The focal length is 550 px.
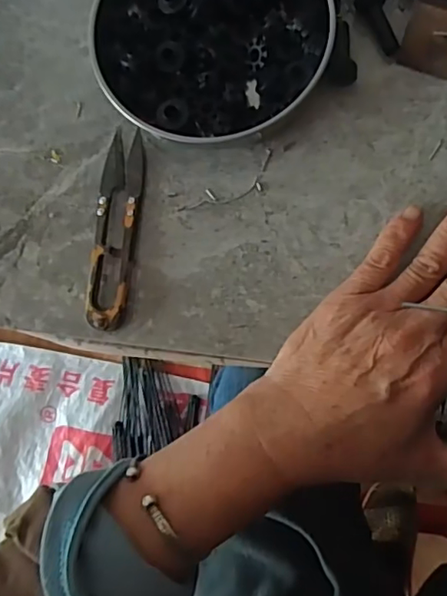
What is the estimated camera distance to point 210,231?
1.052 feet

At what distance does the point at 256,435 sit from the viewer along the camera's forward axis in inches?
10.38

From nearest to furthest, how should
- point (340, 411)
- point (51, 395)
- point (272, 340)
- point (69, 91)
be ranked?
point (340, 411) → point (272, 340) → point (69, 91) → point (51, 395)

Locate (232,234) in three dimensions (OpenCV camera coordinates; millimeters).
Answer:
(6, -37, 318)

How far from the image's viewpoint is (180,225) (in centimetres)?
32.5

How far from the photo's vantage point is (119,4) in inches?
13.24

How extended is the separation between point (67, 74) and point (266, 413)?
244 millimetres

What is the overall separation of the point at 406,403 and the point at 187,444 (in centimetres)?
10.7

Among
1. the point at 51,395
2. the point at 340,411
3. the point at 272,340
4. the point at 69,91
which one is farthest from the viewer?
the point at 51,395

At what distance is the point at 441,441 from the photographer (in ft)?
0.876

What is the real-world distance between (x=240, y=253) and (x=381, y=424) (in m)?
0.123

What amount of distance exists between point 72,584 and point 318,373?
0.450 ft

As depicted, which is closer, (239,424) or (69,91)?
(239,424)

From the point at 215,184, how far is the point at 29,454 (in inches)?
38.82

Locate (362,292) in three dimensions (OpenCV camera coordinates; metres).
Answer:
(0.073, -0.003, 0.276)

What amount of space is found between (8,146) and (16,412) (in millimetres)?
913

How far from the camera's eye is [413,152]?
30.1cm

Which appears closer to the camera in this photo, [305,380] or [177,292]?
[305,380]

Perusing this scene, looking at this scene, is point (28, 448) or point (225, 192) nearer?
point (225, 192)

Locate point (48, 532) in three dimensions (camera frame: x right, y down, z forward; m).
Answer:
(-0.074, 0.101, 0.263)

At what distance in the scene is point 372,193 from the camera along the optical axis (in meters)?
0.302

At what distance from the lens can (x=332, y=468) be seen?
26.0 centimetres

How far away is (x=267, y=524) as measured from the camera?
491 mm
